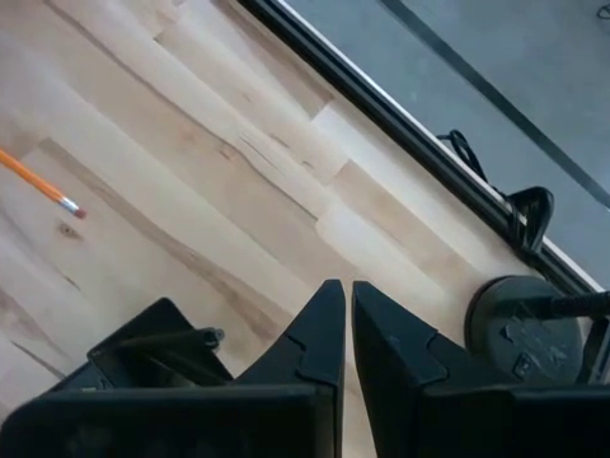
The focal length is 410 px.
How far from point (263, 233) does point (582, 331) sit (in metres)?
0.378

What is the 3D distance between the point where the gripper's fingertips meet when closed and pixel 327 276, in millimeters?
282

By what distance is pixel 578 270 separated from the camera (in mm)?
469

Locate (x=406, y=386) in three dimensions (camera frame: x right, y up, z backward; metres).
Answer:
(0.016, -0.025, -0.066)

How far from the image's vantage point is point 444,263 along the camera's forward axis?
0.429 m

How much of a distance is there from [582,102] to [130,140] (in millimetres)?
2064

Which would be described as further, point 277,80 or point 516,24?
point 516,24

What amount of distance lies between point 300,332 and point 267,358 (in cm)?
1.1

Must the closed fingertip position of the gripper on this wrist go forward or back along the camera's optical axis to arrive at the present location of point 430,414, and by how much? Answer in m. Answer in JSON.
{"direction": "back", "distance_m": 0.052}

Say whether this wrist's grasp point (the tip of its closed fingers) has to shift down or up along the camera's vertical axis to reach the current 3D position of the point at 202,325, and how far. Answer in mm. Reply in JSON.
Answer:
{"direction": "down", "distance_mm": 62}

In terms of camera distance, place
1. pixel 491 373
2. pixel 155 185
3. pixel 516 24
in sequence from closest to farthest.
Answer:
pixel 491 373 → pixel 155 185 → pixel 516 24

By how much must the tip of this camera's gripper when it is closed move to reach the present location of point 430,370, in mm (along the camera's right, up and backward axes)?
(5, -3, 48)

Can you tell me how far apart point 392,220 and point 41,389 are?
0.330 meters

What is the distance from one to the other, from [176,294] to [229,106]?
0.184 meters

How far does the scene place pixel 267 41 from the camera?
1.409 ft

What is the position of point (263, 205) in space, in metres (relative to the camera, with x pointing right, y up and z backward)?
(-0.038, 0.022, -0.387)

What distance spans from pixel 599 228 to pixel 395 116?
164.6 centimetres

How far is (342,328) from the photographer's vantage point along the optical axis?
0.078 m

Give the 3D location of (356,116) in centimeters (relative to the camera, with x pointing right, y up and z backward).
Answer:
(5.5, 12.0, -43.9)

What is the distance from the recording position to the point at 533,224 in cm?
43.8

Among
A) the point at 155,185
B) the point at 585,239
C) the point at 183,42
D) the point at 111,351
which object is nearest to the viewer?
the point at 111,351

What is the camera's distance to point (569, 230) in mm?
1604

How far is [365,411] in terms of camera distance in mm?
370

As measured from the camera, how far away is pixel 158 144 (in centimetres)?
37.2

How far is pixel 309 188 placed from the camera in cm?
40.4

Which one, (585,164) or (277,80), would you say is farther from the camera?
(585,164)

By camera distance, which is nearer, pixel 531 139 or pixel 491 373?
pixel 491 373
